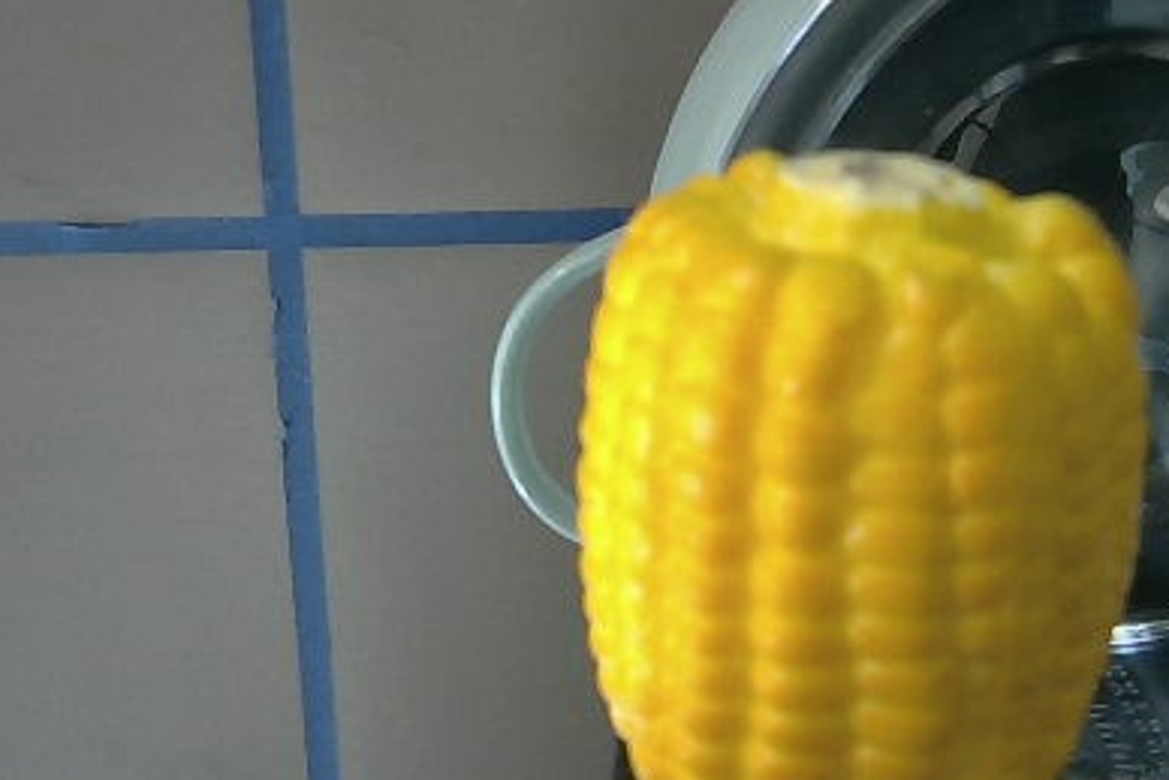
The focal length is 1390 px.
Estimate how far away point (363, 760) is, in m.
0.438
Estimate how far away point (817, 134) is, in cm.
26.9
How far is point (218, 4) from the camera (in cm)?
38.5
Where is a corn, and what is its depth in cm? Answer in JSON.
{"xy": [863, 435], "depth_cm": 11.0}
